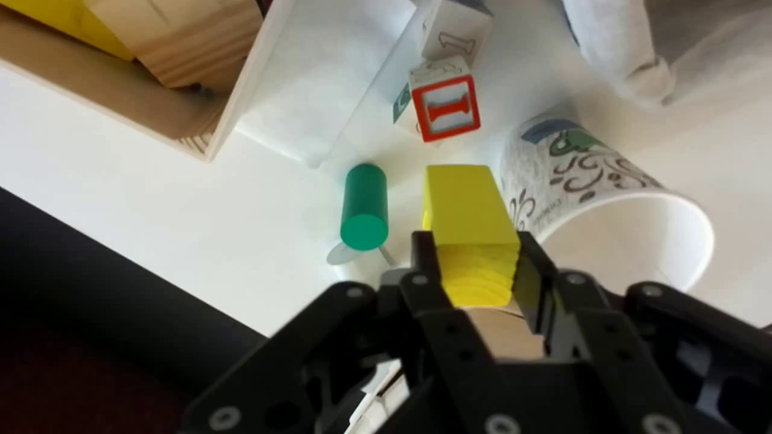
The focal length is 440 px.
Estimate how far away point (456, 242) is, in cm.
15.4
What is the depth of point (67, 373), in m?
0.724
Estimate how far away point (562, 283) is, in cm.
12.4
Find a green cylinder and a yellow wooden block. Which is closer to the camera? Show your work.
Green cylinder: pixel (365, 202), depth ≈ 25.9 cm
Yellow wooden block: pixel (461, 202), depth ≈ 17.4 cm
Compare the depths: 17.4 < 25.9
Closer to the camera: yellow wooden block
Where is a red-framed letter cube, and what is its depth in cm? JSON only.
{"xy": [446, 108], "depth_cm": 21.3}
